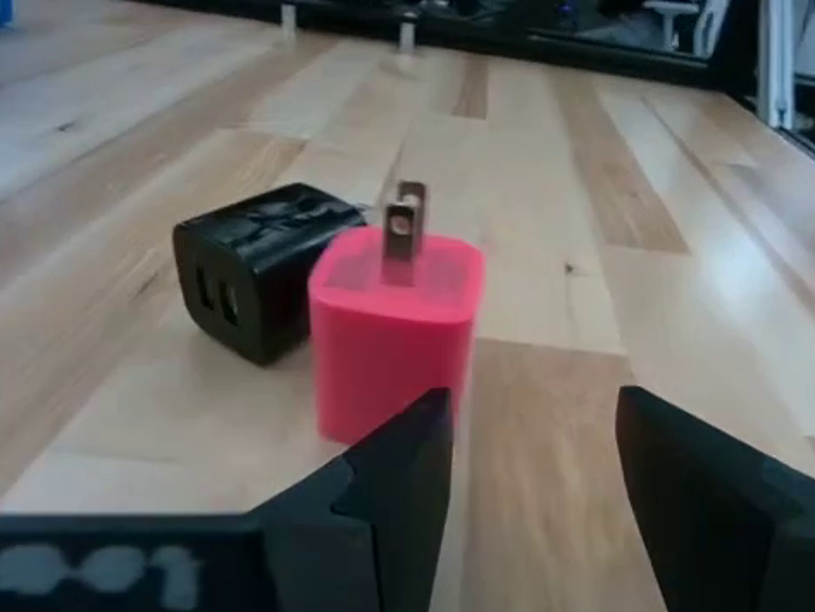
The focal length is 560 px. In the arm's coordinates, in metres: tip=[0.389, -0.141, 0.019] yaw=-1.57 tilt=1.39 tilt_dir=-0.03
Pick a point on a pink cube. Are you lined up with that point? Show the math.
Pink cube: pixel (393, 337)
Spot straight below the gripper: (518, 493)
Gap right in the image ≈ -0.030 m
Gap up in the image ≈ 0.003 m
Image right, in the arm's axes = (cos(yaw), sin(yaw)) = (cos(-1.57), sin(-1.57)) = (0.001, -1.000)
Image up, in the arm's axes = (-sin(yaw), cos(yaw)) = (1.000, 0.001)
Move = gap right × image right + gap up × image up = -0.030 × (0.001, -1.000) + 0.003 × (1.000, 0.001) = (0.003, 0.030) m
New position = tip + move = (0.389, -0.141) + (0.003, 0.030) = (0.392, -0.111) m
Distance to move = √(0.003² + 0.030²) = 0.030 m
Lined up (within 0.02 m)? 0.030 ≥ 0.02, so no
